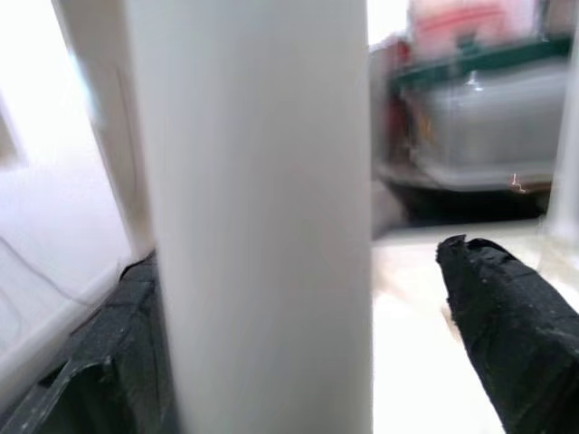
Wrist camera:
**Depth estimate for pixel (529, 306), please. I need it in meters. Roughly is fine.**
0.06 m

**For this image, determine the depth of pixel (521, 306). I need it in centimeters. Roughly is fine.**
7 cm

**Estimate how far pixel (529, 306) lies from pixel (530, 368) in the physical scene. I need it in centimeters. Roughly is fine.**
1 cm

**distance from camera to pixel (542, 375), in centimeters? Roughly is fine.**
6 cm

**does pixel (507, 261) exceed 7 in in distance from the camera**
no

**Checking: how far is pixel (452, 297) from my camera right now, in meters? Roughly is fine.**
0.09 m

